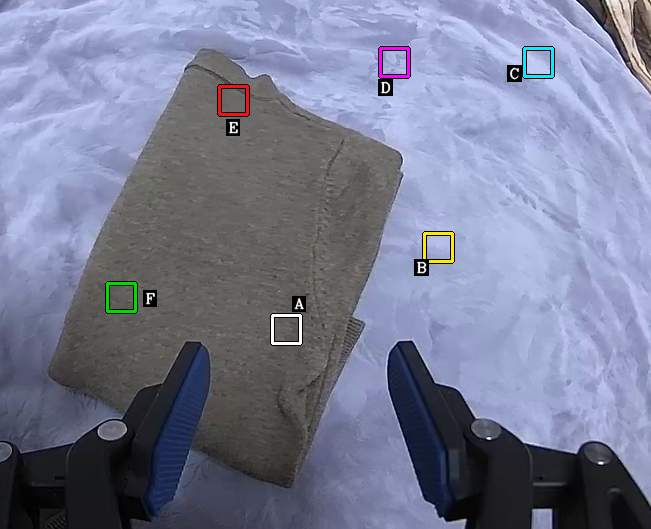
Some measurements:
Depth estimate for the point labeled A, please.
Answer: 298mm
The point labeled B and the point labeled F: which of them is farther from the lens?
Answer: the point labeled B
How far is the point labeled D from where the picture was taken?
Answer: 373mm
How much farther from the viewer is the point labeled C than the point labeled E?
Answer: 58mm
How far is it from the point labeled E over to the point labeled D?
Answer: 168mm
